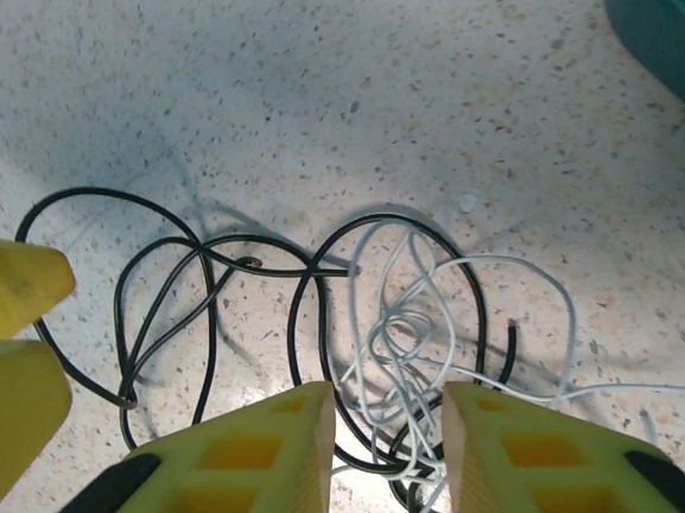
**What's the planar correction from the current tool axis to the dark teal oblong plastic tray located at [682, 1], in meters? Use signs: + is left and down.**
(-0.071, -0.073)

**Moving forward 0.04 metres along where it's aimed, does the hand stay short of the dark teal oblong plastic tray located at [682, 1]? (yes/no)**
yes

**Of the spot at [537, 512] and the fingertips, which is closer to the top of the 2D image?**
the fingertips

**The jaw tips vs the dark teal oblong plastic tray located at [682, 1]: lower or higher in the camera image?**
lower

